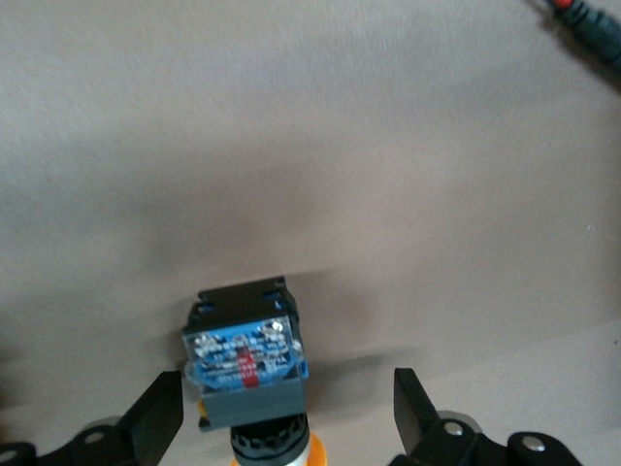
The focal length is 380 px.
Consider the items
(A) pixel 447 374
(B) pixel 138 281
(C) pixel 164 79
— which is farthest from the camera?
(A) pixel 447 374

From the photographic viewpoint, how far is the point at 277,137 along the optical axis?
4.76 inches

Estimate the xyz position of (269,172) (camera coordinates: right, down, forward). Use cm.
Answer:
(-1.5, -2.1, 12.5)

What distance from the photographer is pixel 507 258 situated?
148 millimetres

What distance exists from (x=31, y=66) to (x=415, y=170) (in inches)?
4.75

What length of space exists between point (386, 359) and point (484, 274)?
0.053m

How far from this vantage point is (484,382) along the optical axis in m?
0.169

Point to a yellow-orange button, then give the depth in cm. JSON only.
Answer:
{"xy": [318, 452], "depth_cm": 15.0}

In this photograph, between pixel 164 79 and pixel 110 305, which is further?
pixel 110 305

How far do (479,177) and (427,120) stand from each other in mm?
29

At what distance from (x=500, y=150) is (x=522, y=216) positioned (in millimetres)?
28

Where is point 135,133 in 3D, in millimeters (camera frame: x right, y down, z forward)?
(-55, -32, 115)

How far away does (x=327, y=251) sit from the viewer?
13.7 centimetres

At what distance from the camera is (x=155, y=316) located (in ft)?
0.453

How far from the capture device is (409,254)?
14.2cm

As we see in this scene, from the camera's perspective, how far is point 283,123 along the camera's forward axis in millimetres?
120

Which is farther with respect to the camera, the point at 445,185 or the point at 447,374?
the point at 447,374

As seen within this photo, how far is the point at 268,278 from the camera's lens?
0.455ft
